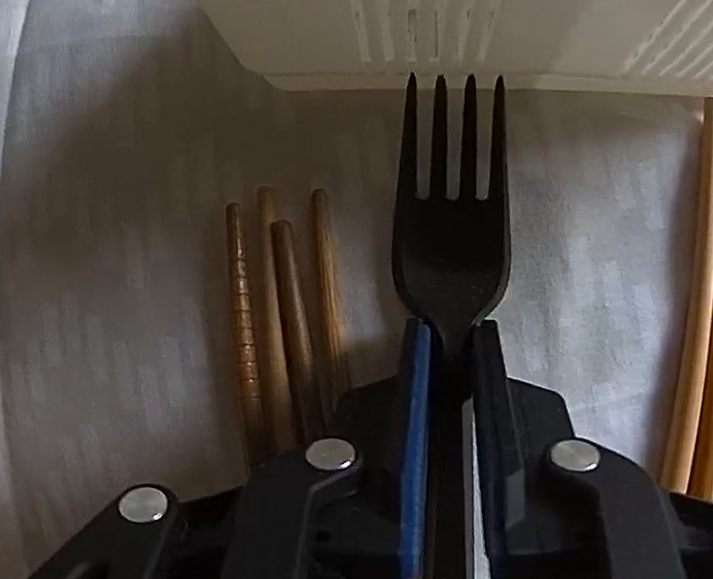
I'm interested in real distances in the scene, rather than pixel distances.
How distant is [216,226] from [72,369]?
0.178 feet

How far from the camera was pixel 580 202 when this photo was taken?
0.130 metres

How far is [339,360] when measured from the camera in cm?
13.2

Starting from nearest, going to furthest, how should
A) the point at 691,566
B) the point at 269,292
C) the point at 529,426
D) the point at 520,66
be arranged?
the point at 691,566, the point at 529,426, the point at 520,66, the point at 269,292

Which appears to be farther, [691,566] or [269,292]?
[269,292]

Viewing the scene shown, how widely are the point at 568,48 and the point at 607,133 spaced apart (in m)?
0.035

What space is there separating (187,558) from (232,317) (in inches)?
2.66

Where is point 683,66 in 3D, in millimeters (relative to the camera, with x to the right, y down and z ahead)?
(68, -46, 105)

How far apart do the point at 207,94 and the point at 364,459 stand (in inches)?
3.88

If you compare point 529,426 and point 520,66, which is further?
point 520,66

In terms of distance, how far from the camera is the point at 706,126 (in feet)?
0.411

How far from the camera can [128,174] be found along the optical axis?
0.141 m

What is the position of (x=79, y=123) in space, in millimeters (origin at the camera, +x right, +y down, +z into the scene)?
(-76, -41, 143)

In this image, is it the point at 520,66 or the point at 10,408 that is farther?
the point at 10,408

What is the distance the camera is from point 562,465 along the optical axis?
0.254 feet

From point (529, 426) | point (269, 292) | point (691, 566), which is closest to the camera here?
point (691, 566)

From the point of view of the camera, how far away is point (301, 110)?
0.451 feet

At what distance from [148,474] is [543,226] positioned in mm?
113

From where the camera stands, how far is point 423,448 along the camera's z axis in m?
0.090

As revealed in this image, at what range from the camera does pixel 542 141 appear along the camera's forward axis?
0.132m

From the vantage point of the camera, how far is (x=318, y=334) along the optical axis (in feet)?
0.443

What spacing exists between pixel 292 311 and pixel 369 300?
17mm

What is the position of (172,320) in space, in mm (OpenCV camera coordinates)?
(-44, 8, 139)
